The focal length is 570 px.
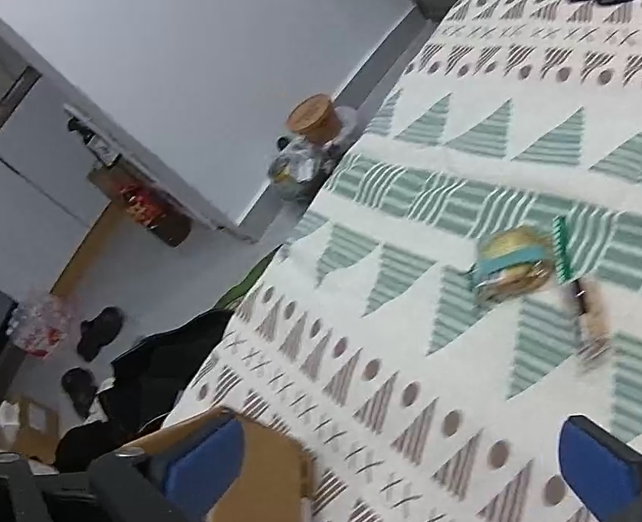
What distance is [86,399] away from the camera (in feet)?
5.629

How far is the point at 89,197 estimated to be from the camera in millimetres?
2485

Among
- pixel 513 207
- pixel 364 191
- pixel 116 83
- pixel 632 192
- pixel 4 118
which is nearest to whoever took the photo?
pixel 632 192

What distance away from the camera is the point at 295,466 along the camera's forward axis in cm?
40.4

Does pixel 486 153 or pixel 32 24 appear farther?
pixel 32 24

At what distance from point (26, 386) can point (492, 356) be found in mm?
2492

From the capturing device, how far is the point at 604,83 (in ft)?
1.427

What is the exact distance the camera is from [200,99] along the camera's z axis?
1.448 meters

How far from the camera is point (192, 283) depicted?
173.6 centimetres

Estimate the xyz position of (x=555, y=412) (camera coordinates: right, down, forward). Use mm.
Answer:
(139, 91, 314)

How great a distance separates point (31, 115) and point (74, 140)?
239mm

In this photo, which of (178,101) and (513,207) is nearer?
(513,207)

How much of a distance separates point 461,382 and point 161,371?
0.912 m

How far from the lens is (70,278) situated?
8.174 feet

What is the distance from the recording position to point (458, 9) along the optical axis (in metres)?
0.665

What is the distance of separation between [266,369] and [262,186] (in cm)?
111.6

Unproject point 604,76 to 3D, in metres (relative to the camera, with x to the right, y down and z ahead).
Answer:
(0.243, -0.166, 0.438)

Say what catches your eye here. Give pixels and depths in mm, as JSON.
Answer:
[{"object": "biscuit", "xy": [510, 265], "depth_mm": 385}]
